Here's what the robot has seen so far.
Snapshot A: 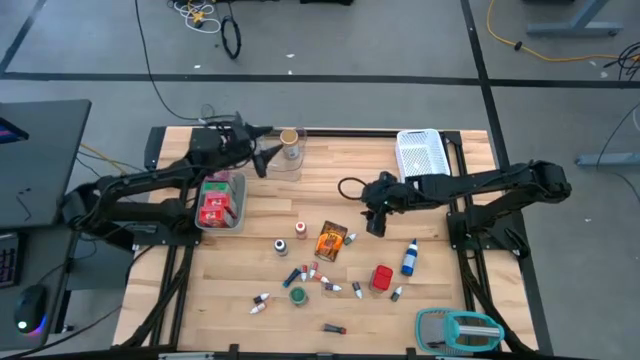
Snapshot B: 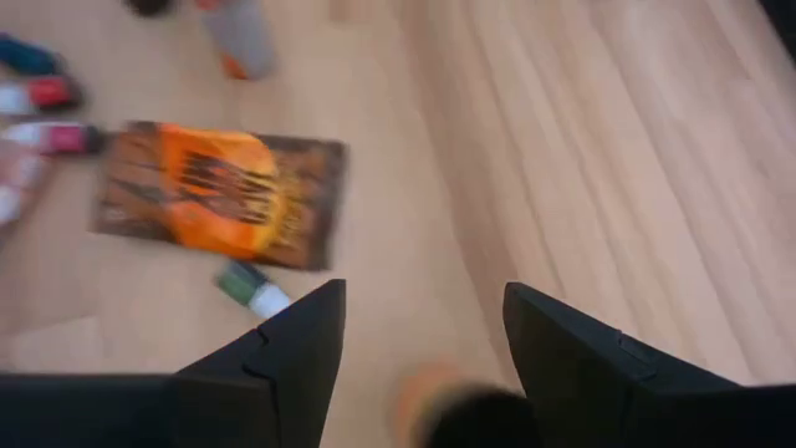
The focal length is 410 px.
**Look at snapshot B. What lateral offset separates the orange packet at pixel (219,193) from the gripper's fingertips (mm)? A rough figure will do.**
left by 108 millimeters

